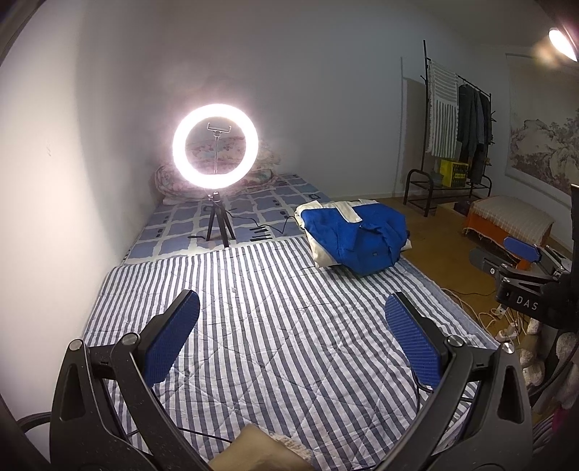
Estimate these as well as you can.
distance camera the tripod at (216, 145)
[centimeters] Number only.
Answer:
56.0
Find out if the striped quilt at (261, 312) is farther than 57 cm from the camera
Reply YES or NO.
Answer:
NO.
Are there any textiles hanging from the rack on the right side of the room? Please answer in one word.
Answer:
Yes
the depth at the spot at pixel (127, 92) in centimeters? Number only.
Answer:
71.5
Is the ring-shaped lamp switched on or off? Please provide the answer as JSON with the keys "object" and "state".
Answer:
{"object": "ring-shaped lamp", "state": "on"}
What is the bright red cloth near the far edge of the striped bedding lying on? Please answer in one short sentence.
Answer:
The cloth is blue rather than red, and it lies on a pale, light-coloured item on the bed.
